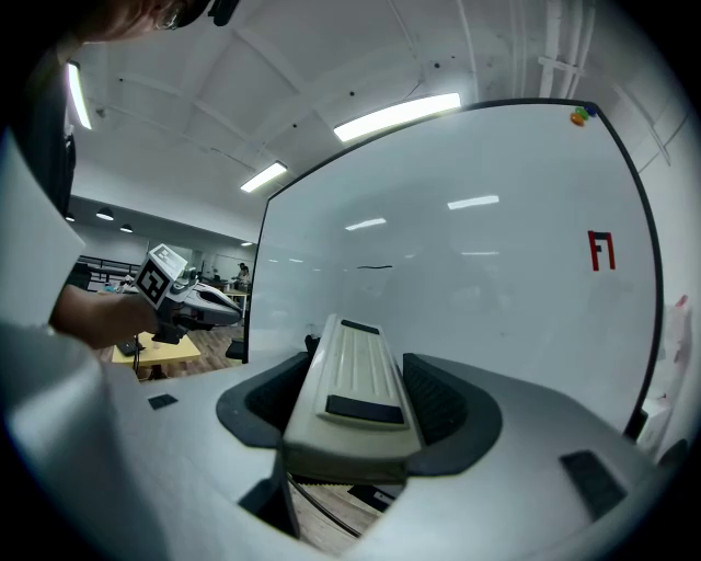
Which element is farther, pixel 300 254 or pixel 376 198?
pixel 300 254

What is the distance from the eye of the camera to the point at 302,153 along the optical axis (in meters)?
2.772

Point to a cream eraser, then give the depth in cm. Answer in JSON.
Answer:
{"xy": [354, 384], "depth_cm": 6.9}

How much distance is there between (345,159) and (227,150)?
3805mm

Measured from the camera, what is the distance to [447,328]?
0.230 meters

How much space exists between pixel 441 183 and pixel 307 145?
336.6 centimetres

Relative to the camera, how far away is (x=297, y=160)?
9.672 feet

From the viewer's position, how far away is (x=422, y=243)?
10.80 inches

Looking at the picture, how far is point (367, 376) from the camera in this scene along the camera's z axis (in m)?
0.076

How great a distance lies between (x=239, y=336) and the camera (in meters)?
3.139

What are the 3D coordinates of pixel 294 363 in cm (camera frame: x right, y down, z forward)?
(-3.0, 4.4, 7.5)

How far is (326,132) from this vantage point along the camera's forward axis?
2.252 meters

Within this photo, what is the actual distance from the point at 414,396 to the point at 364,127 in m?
1.983

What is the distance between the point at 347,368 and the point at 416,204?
304 mm

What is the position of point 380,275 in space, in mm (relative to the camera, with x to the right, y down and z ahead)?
(51, 0, 317)

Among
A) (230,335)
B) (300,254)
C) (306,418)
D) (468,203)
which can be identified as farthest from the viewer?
(230,335)

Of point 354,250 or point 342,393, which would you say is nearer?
point 342,393

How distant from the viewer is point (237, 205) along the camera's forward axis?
3.760 metres
